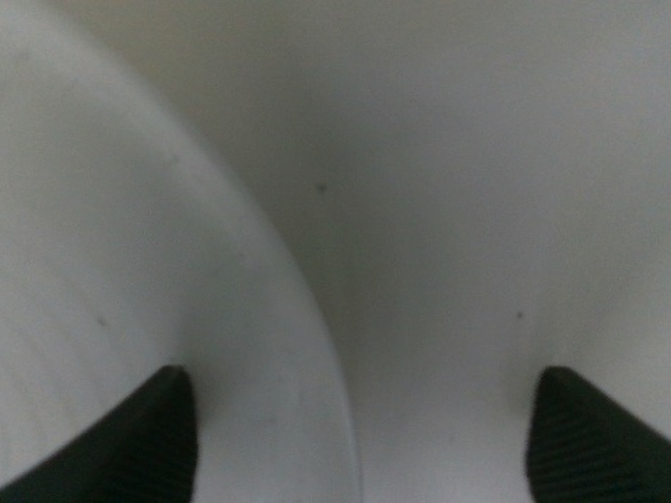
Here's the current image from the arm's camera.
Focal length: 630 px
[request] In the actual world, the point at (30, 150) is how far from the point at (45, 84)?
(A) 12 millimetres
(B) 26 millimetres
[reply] (A) 12 millimetres
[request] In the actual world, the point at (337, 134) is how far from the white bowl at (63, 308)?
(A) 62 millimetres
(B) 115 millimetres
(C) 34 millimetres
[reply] (A) 62 millimetres
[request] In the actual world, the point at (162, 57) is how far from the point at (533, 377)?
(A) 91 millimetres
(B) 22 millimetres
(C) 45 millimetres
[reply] (A) 91 millimetres
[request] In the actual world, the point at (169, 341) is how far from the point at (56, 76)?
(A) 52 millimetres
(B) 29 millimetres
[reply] (A) 52 millimetres
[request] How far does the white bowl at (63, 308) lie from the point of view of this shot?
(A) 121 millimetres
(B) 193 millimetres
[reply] (A) 121 millimetres
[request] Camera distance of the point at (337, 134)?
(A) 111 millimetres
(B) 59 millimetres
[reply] (A) 111 millimetres
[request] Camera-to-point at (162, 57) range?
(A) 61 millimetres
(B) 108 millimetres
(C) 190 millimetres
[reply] (B) 108 millimetres
